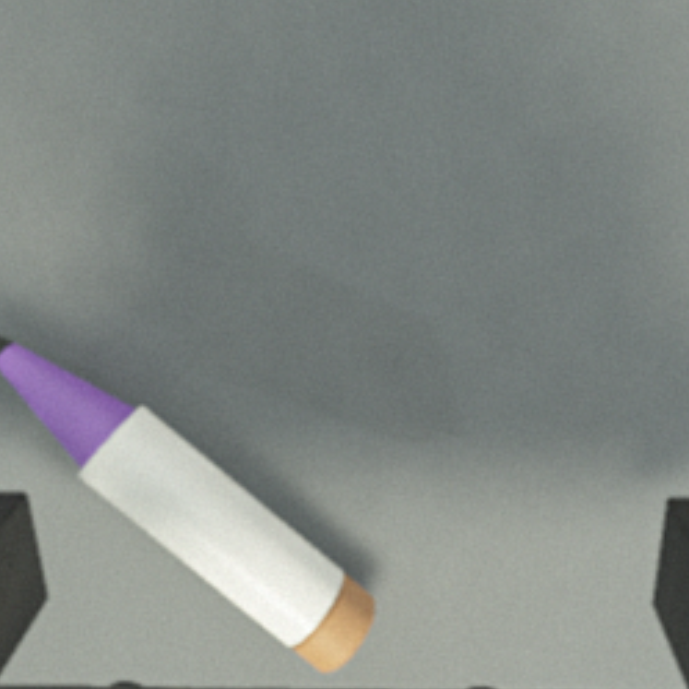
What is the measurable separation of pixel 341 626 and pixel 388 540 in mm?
19

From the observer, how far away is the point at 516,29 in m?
0.13

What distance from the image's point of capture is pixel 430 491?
0.15 meters

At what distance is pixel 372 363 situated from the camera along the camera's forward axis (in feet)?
0.48

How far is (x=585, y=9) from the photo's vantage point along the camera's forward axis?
0.13 m

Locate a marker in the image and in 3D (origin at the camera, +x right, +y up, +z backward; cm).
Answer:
[195, 510], at (-2.6, -2.9, -13.9)

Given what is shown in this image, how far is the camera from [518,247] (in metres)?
0.14

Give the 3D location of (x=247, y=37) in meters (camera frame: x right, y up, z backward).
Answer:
(-0.016, 0.054, -0.133)

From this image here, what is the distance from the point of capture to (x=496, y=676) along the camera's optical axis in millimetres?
159

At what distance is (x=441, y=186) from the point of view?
13.6 centimetres

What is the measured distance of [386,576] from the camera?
0.16 metres

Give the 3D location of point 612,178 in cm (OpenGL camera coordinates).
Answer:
(4.8, 2.9, -13.2)
